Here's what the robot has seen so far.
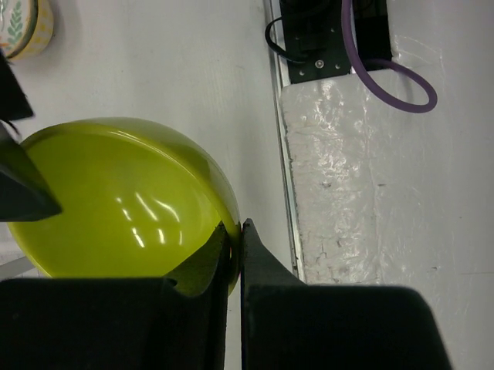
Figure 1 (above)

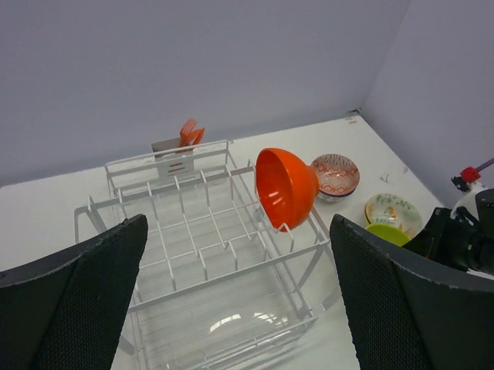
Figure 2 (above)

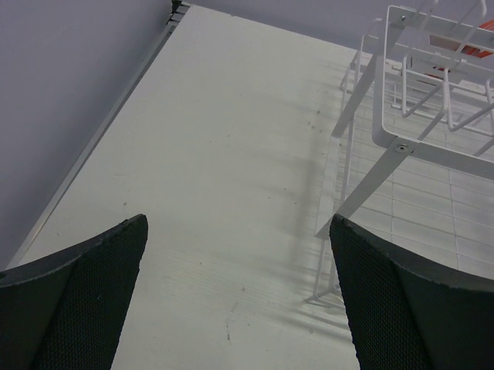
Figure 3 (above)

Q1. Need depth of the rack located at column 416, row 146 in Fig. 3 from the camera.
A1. 183 mm from the camera.

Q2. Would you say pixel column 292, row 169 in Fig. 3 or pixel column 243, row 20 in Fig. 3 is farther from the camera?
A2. Pixel column 243, row 20 in Fig. 3 is the farther one.

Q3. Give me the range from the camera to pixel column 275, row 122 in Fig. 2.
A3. 907 mm, roughly.

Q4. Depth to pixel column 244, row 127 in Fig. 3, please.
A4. Roughly 483 mm.

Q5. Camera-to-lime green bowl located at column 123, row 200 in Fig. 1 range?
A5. It's 177 mm away.

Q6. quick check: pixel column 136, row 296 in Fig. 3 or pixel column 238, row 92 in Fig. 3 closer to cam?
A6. Pixel column 136, row 296 in Fig. 3, by the look of it.

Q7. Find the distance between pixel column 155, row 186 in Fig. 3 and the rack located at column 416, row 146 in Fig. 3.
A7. Roughly 332 mm in a straight line.

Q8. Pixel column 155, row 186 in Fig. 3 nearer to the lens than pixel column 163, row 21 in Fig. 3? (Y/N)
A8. Y

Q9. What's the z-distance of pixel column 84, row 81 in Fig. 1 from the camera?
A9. Maybe 400 mm.

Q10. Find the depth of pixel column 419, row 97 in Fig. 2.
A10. Estimated at 815 mm.

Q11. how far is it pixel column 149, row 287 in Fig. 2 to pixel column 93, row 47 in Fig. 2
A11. Looks like 464 mm.

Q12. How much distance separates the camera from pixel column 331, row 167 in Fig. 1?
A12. Its depth is about 353 mm.

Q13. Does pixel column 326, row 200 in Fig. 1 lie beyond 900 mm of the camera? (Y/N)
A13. N

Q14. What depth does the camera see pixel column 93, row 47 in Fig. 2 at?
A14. Close to 556 mm.

